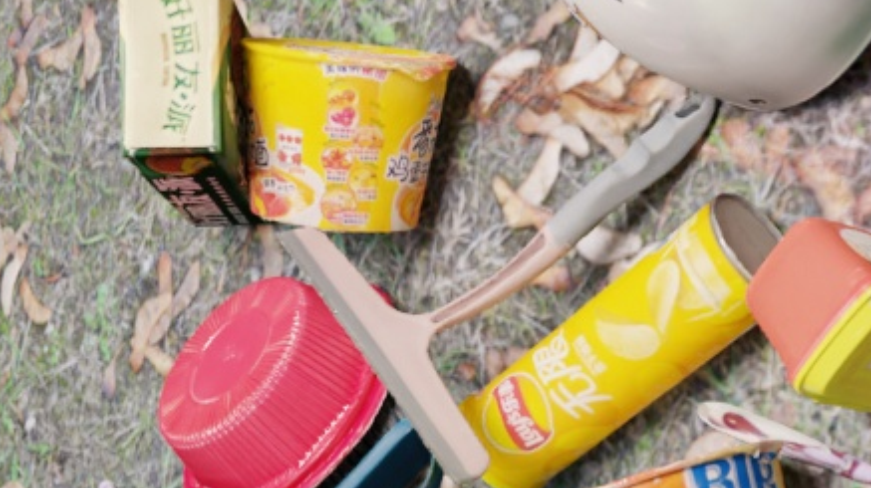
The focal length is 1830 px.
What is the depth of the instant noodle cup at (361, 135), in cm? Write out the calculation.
Endpoints: (244, 65), (455, 65)
Real span ≈ 13.4 cm
Span in the image = 455 - 244 = 211 px
Distance from the camera = focal length × real span / span in the image = 1830 × 13.4 / 211 = 116.2 cm
